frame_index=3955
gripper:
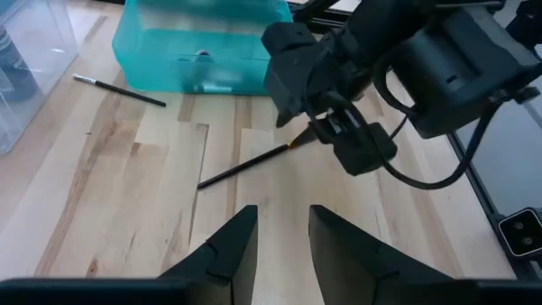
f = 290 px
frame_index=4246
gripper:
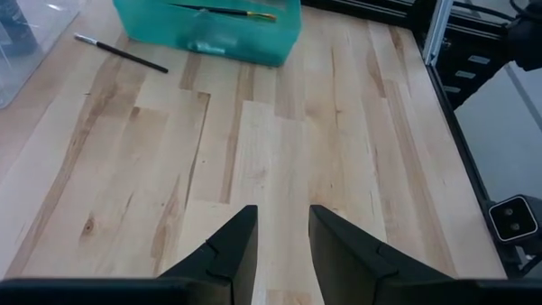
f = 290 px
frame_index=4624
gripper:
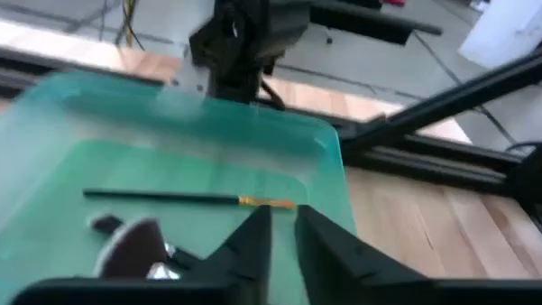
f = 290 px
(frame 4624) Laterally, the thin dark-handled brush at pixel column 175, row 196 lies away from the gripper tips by 8 cm to the left.
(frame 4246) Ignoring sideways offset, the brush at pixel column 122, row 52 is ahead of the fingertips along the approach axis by 32 cm.
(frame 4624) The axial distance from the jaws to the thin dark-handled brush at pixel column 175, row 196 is 14 cm.
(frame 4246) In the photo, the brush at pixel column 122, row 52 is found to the left of the gripper.
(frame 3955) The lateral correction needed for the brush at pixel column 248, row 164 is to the left.
